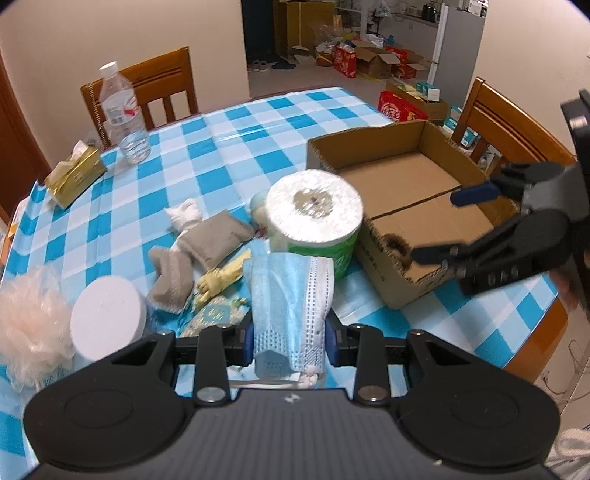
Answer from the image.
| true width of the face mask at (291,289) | 3.5 centimeters |
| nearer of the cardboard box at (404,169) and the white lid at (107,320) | The white lid |
